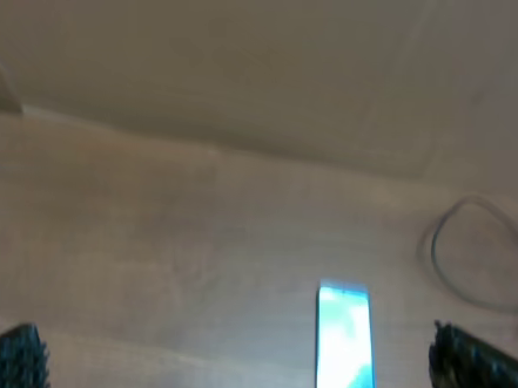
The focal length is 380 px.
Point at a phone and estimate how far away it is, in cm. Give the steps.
Pixel: (345, 368)
Endpoints: (317, 346), (371, 346)
Size in pixels = 371 - 317 = 54 px
Physical size ~ 7.5 cm
Depth = focal length * physical size / size in pixels = 380 * 7.5 / 54 = 52.8 cm
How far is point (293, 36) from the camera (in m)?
0.534
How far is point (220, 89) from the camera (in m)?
0.635
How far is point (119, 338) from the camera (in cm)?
51.0
